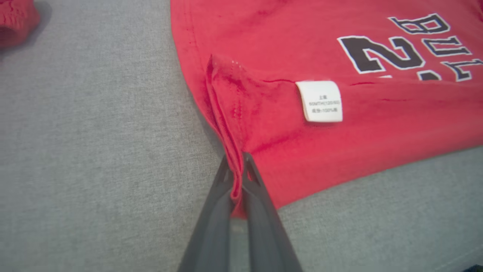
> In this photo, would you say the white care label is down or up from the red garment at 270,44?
down
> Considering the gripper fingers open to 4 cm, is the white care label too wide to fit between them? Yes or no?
no
